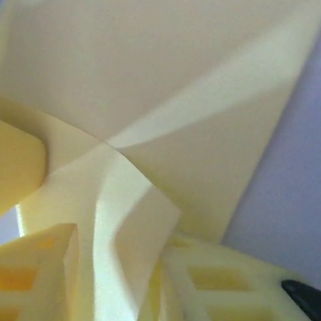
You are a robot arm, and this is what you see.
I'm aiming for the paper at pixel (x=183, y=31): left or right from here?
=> Right
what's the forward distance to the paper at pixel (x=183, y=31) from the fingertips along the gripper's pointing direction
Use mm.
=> 31 millimeters
